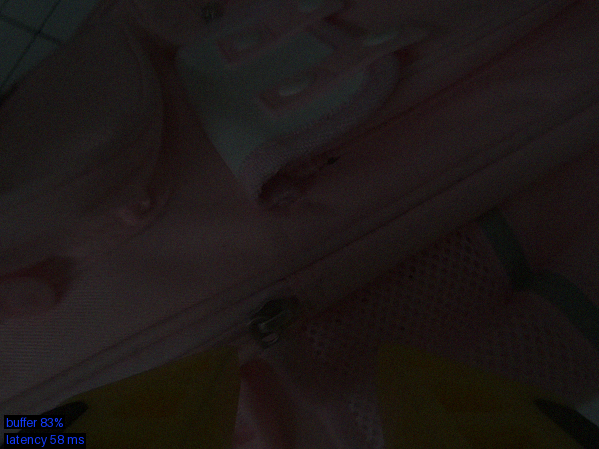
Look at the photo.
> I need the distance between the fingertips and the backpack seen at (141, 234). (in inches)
2.7 inches
